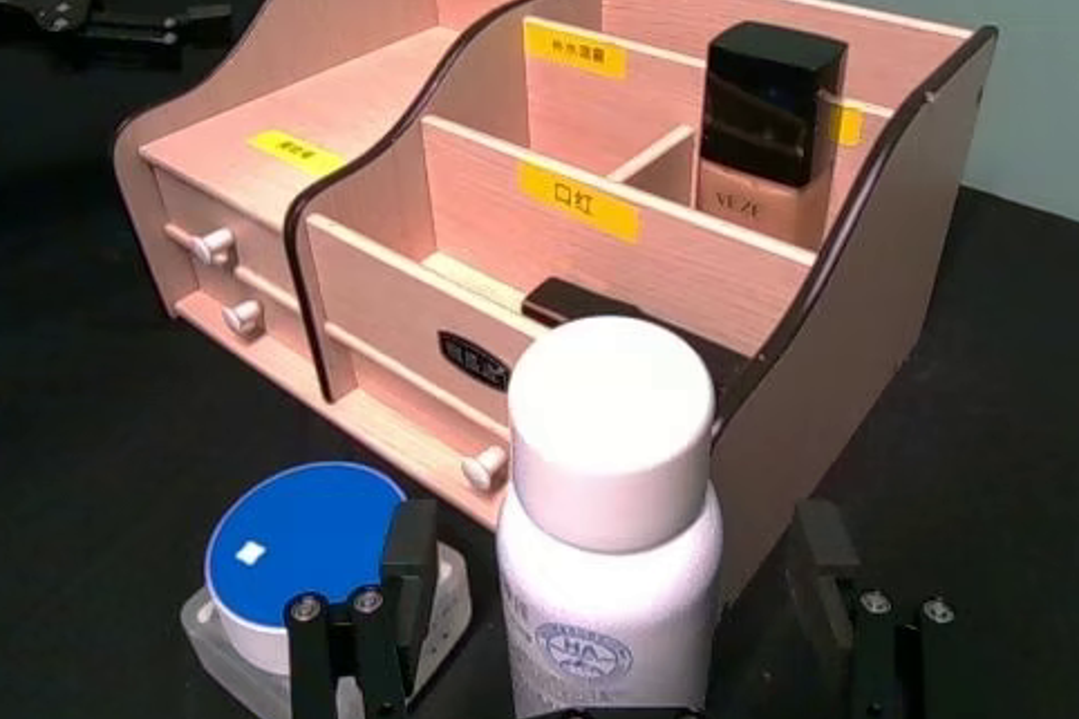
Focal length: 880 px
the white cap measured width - 0.031 meters.
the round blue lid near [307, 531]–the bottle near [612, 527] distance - 0.126 meters.
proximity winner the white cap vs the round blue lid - The white cap.
